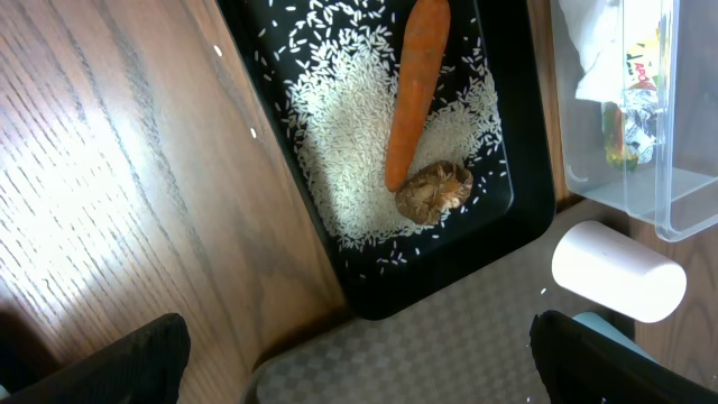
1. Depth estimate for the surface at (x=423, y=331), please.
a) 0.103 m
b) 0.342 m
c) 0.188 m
b)
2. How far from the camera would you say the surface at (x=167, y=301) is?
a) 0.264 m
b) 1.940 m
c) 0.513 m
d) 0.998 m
a)
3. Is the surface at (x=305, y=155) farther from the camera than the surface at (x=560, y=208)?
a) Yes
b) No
b)
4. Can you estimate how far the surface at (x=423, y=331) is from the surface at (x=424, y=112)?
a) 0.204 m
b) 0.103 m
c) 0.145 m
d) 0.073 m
a)
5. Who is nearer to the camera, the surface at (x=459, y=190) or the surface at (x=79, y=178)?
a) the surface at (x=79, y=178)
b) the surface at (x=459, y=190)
a)
